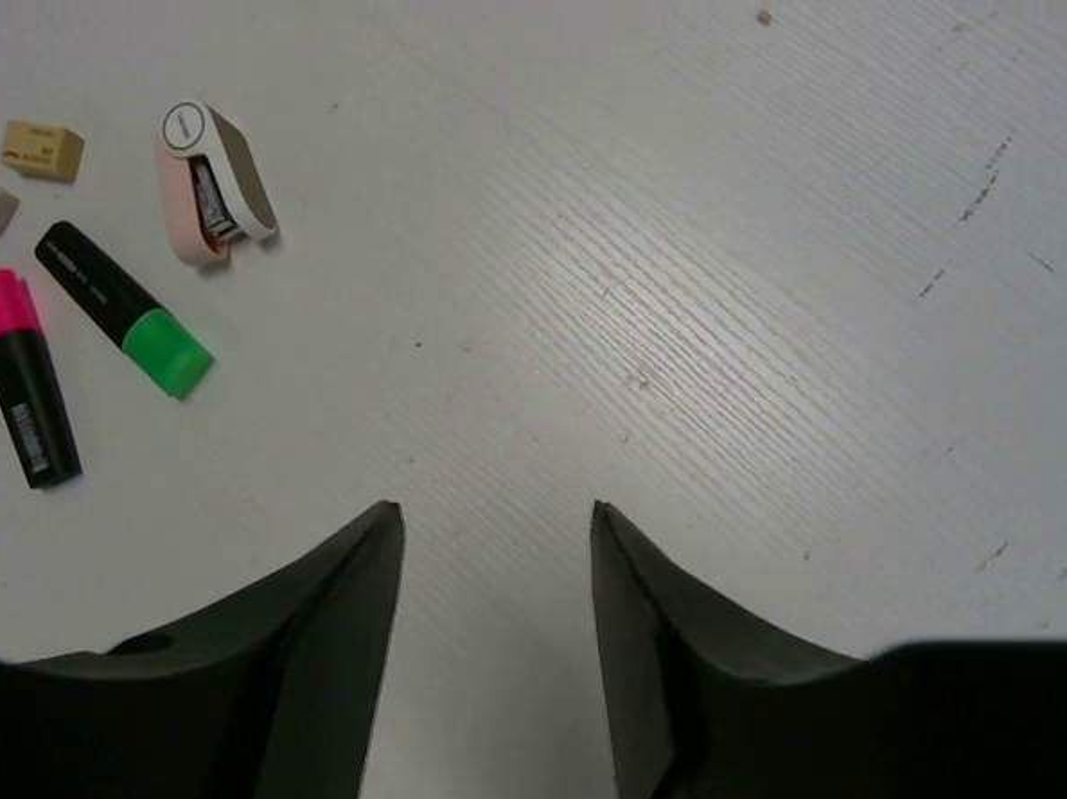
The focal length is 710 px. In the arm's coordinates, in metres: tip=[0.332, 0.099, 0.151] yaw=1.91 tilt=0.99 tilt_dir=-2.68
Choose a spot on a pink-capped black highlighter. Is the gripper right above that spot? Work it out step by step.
Pink-capped black highlighter: pixel (4, 313)
Where the gripper would land: (571, 515)
Gap right in the picture ≈ -0.266 m
Gap up in the picture ≈ 0.090 m
Picture right, in the arm's axes = (cos(yaw), sin(yaw)) = (cos(1.91), sin(1.91)) = (-0.333, 0.943)
Picture up, in the arm's axes = (-sin(yaw), cos(yaw)) = (-0.943, -0.333)
Move = gap right × picture right + gap up × picture up = -0.266 × (-0.333, 0.943) + 0.090 × (-0.943, -0.333) = (0.004, -0.281) m
Target = tip + move = (0.332, 0.099) + (0.004, -0.281) = (0.336, -0.182) m
Distance to move = √(0.004² + (-0.281)²) = 0.281 m
Lined up (within 0.02 m)? 0.281 ≥ 0.02, so no
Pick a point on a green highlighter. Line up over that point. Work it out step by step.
Green highlighter: pixel (148, 333)
Where the gripper would land: (571, 515)
Gap right in the picture ≈ -0.186 m
Gap up in the picture ≈ 0.077 m
Picture right, in the arm's axes = (cos(yaw), sin(yaw)) = (cos(1.91), sin(1.91)) = (-0.333, 0.943)
Picture up, in the arm's axes = (-sin(yaw), cos(yaw)) = (-0.943, -0.333)
Move = gap right × picture right + gap up × picture up = -0.186 × (-0.333, 0.943) + 0.077 × (-0.943, -0.333) = (-0.011, -0.201) m
Target = tip + move = (0.332, 0.099) + (-0.011, -0.201) = (0.321, -0.102) m
Distance to move = √((-0.011)² + (-0.201)²) = 0.201 m
Lined up to begin with (within 0.02 m)? 0.201 ≥ 0.02, so no
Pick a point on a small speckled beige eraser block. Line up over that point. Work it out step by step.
Small speckled beige eraser block: pixel (40, 151)
Where the gripper would land: (571, 515)
Gap right in the picture ≈ -0.253 m
Gap up in the picture ≈ 0.168 m
Picture right, in the arm's axes = (cos(yaw), sin(yaw)) = (cos(1.91), sin(1.91)) = (-0.333, 0.943)
Picture up, in the arm's axes = (-sin(yaw), cos(yaw)) = (-0.943, -0.333)
Move = gap right × picture right + gap up × picture up = -0.253 × (-0.333, 0.943) + 0.168 × (-0.943, -0.333) = (-0.074, -0.295) m
Target = tip + move = (0.332, 0.099) + (-0.074, -0.295) = (0.258, -0.196) m
Distance to move = √((-0.074)² + (-0.295)²) = 0.304 m
Lined up to begin with (within 0.02 m)? 0.304 ≥ 0.02, so no
